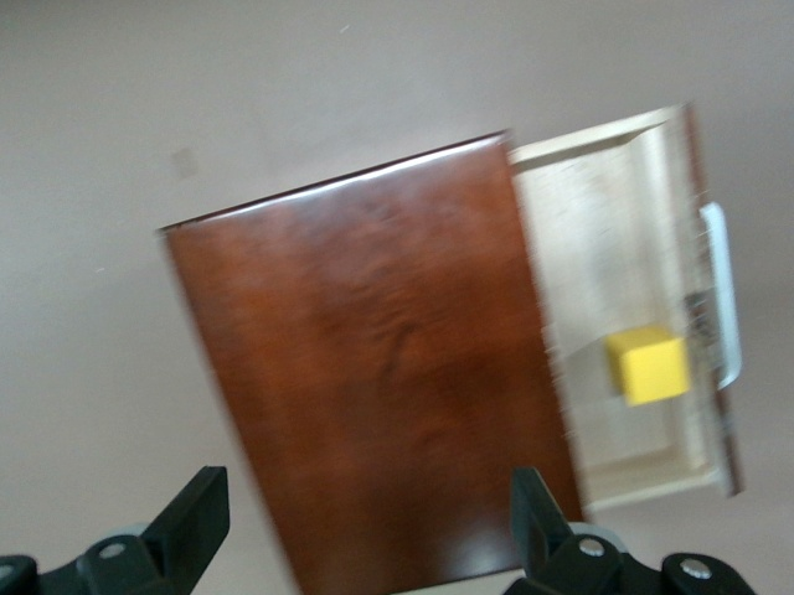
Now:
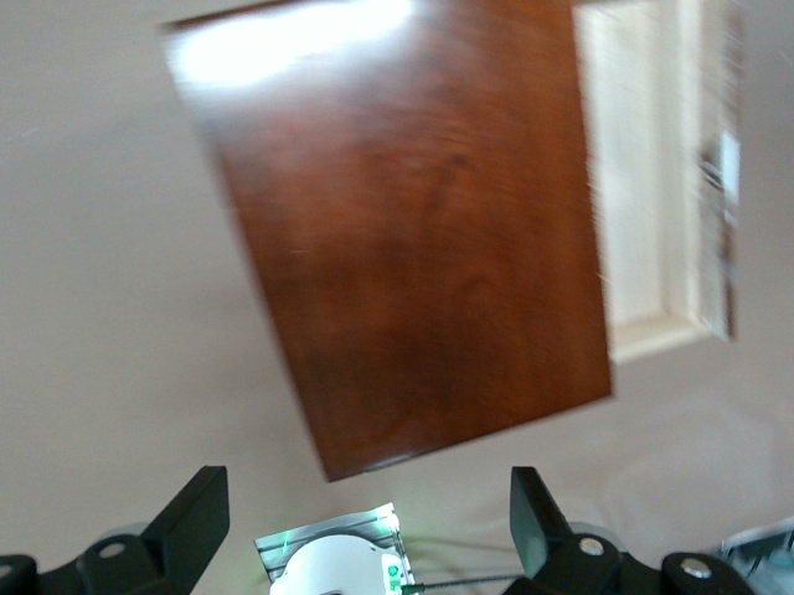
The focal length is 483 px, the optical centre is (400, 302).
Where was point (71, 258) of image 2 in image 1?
[121, 371]
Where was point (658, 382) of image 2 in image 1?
[696, 508]
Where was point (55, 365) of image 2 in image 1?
[105, 460]
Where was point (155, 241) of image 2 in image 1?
[189, 357]
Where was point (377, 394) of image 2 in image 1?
[345, 535]
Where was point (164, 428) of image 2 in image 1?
hidden
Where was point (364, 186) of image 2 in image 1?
[324, 352]
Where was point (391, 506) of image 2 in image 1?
out of view
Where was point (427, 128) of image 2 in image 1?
[379, 302]
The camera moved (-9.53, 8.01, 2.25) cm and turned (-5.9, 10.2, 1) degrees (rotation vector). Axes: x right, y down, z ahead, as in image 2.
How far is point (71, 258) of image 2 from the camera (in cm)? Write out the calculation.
Match in image 1: (121, 371)
Lens distortion: small
With the camera's turn undone = (121, 371) rotated by (5.9, -10.2, -1) degrees = (-3, 333)
Disparity in y = 333 - 258 = 75 px
Pixels from centre = 333 - 302 = 31 px
Depth = (focal length * move down - pixels from centre * move ahead) / disparity = (483 * 8.01 - 31 * 2.25) / 75 = (3868.83 - 69.75) / 75 = 3799.08 / 75 = 50.7 cm
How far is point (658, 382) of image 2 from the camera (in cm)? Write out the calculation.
Match in image 1: (696, 508)
Lens distortion: small
With the camera's turn undone = (696, 508) rotated by (5.9, -10.2, -1) degrees = (583, 433)
Disparity in x = 583 - 658 = -75 px
Pixels from centre = 583 - 400 = 183 px
Depth = (focal length * move right - pixels from centre * move ahead) / disparity = (483 * (-9.53) - 183 * 2.25) / (-75) = (-4602.99 - 411.75) / (-75) = -5014.74 / (-75) = 66.9 cm
